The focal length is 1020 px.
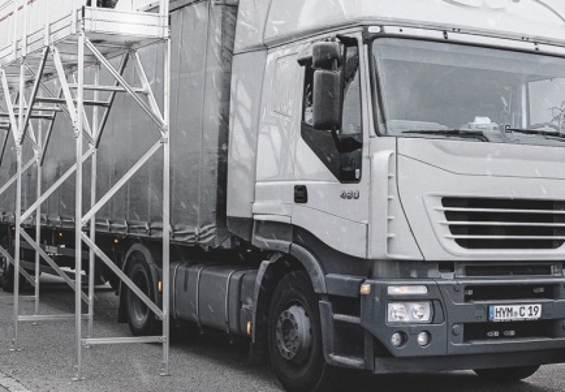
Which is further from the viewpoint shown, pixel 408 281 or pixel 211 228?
pixel 211 228

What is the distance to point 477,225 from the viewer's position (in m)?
7.79

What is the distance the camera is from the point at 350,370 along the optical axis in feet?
27.1

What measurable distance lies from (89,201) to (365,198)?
644 cm

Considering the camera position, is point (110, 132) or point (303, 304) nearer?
point (303, 304)

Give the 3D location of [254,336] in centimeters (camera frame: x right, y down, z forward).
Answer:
(-24, 121, 890)

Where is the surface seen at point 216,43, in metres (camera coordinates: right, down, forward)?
(-0.63, -1.45, 9.65)

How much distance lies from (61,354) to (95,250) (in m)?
1.48

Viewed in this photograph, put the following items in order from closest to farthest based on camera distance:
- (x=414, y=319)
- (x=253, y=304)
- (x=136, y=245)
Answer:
(x=414, y=319), (x=253, y=304), (x=136, y=245)

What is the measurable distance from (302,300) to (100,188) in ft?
16.8

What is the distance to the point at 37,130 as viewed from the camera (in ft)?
51.3

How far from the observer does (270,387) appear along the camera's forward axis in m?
8.94

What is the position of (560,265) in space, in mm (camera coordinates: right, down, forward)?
(2245, 556, 8244)

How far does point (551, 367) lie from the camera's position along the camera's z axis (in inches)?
409

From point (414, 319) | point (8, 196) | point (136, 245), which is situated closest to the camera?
point (414, 319)

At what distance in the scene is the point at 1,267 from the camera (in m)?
18.0

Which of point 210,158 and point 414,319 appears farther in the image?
point 210,158

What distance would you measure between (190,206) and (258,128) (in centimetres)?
132

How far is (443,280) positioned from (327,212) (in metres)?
1.05

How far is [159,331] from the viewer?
1118 cm

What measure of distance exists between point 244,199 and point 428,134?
7.23 ft

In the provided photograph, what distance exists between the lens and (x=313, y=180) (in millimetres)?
8215

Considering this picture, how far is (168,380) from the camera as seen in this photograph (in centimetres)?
919
